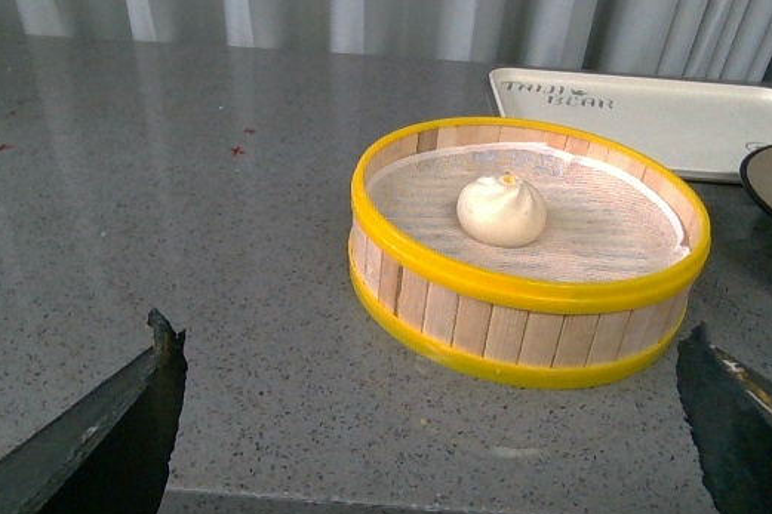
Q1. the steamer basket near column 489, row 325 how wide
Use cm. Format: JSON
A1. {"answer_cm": 18.9}

